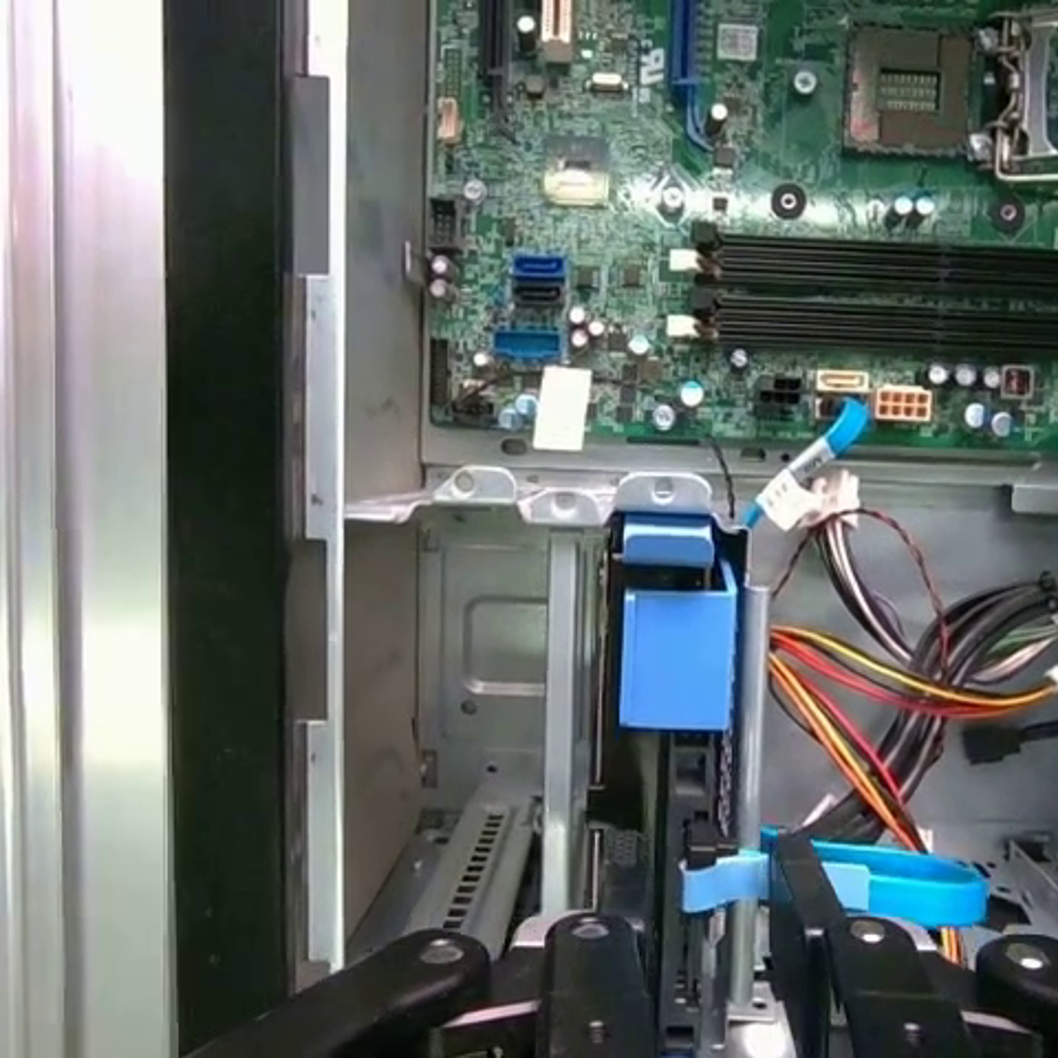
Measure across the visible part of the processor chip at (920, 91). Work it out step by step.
True size ≈ 4.1 cm
Edges: (846, 88), (969, 94)
Size in pixels = √((969 − 846)² + (94 − 88)²) = 123 px
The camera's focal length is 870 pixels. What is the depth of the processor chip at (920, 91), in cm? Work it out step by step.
Depth = focal length × true size ÷ size in pixels = 870 × 4.1 ÷ 123 = 29.0 cm
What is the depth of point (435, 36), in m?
0.28
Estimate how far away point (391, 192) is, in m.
0.25
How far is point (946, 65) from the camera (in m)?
0.29
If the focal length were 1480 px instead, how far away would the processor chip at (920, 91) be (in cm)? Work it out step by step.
Depth = focal length × true size ÷ size in pixels = 1480 × 4.1 ÷ 123 = 49.3 cm
